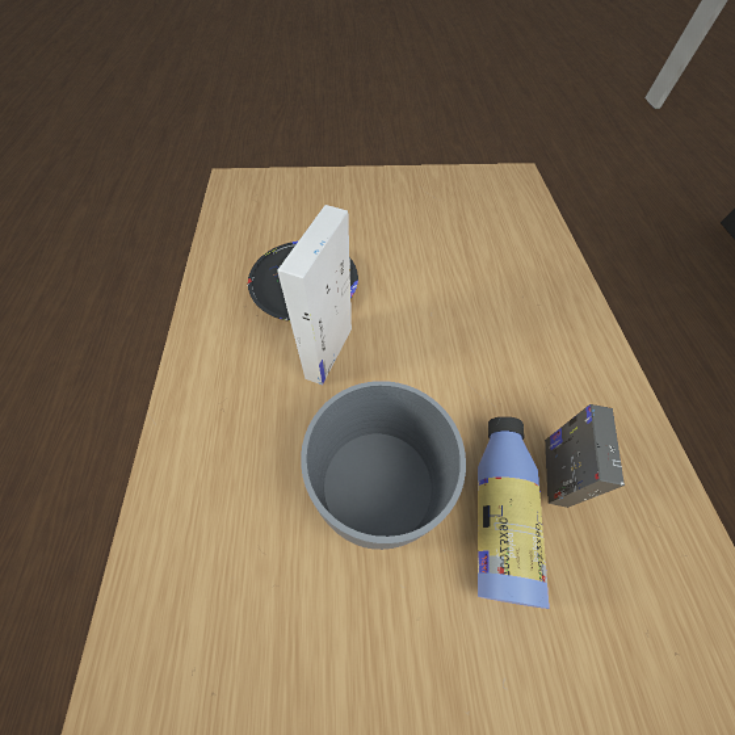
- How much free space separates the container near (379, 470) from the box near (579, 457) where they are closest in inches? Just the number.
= 3.7
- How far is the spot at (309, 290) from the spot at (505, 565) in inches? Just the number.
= 9.3
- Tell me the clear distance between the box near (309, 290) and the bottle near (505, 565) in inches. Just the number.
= 6.4
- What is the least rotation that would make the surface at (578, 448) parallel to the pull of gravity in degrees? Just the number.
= 0
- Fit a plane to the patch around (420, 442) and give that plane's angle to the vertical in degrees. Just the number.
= 6
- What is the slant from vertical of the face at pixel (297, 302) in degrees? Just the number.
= 0
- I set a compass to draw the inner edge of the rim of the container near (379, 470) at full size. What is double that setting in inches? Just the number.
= 4.1
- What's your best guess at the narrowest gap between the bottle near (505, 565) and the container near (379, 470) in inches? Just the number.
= 1.1
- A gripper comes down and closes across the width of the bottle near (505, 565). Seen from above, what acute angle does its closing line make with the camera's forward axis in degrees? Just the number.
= 81
